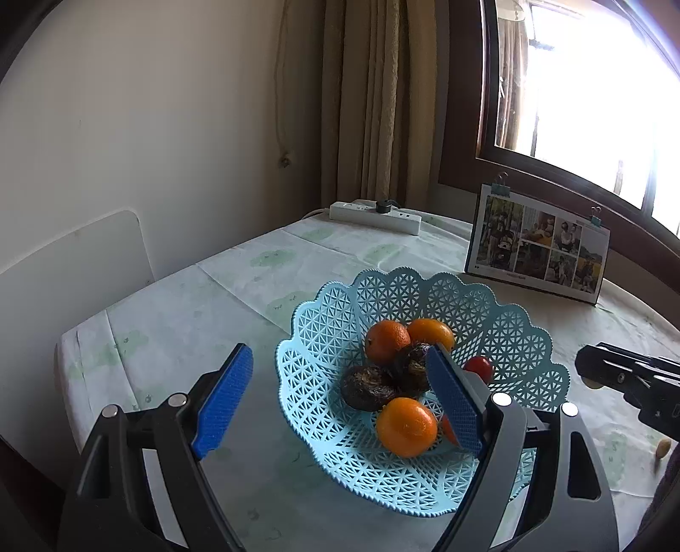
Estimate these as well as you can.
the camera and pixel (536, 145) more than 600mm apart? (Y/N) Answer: Y
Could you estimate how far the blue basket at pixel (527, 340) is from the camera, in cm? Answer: That's 18.2cm.
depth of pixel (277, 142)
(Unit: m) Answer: About 0.702m from the camera.
